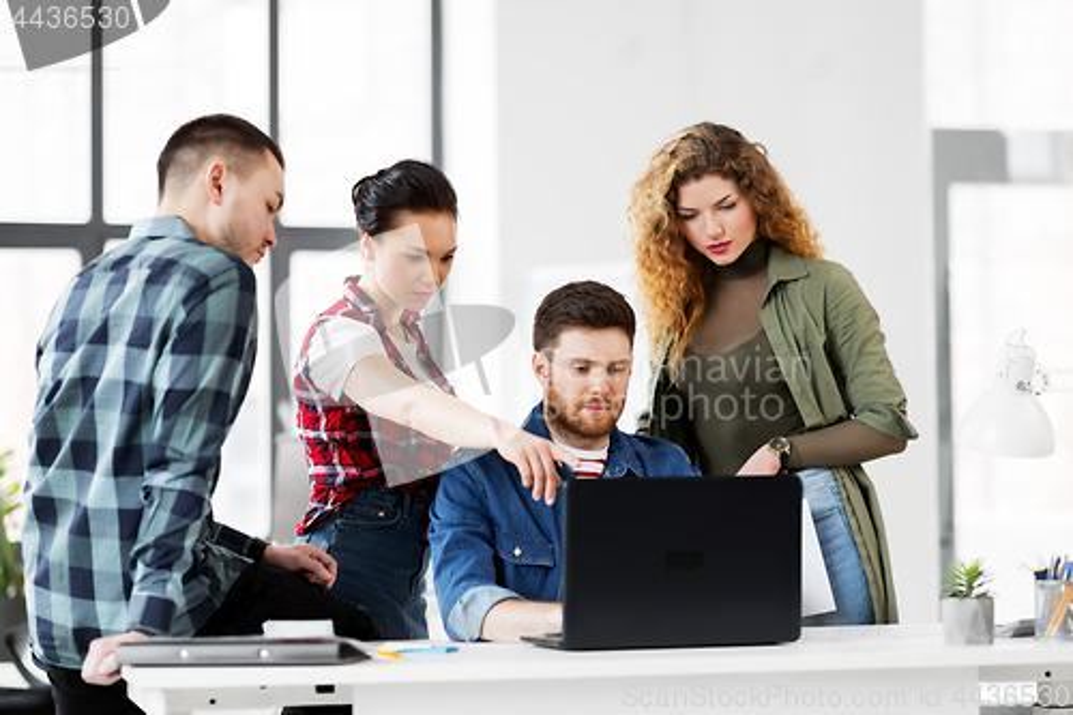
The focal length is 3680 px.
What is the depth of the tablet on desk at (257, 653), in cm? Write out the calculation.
Edge pixels: (115, 651), (363, 651)
Physical size ≈ 37.9 cm
Size in the image = 363 - 115 = 248 px
Distance = focal length * physical size / size in the image = 3680 * 37.9 / 248 = 562.4 cm
